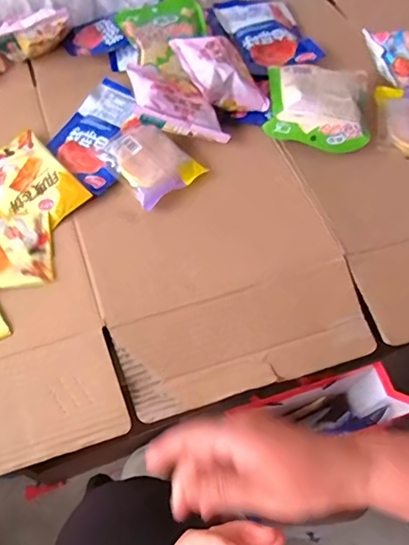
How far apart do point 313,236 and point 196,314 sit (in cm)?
16.8

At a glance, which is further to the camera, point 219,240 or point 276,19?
point 276,19

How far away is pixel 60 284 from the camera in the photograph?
0.506 metres

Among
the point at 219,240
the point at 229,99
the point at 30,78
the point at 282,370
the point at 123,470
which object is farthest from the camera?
the point at 123,470

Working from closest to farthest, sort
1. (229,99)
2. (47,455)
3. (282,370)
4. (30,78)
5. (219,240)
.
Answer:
(47,455)
(282,370)
(219,240)
(229,99)
(30,78)

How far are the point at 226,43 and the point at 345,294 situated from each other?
0.356 m

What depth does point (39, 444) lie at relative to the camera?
43.8 centimetres

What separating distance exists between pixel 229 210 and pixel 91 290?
19.4 cm

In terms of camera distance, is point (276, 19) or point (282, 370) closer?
point (282, 370)

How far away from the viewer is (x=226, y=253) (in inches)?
21.30

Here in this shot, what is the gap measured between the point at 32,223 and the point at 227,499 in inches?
15.73

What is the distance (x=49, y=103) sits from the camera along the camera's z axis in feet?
2.180

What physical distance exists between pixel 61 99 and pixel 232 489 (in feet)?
1.905

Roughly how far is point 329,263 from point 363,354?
108 mm

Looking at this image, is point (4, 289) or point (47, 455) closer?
point (47, 455)

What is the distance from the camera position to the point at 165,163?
57.3cm

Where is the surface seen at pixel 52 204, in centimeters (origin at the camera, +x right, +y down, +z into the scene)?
(-18.8, -8.3, 56.5)

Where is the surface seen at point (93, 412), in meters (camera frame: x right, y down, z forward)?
(-0.114, 0.145, 0.452)

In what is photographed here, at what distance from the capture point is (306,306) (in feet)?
1.713

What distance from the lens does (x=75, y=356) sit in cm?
46.9

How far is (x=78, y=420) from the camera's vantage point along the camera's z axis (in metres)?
0.449

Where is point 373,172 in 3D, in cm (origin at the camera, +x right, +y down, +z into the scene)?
(21.3, -12.3, 62.6)

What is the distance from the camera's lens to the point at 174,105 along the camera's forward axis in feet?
1.918
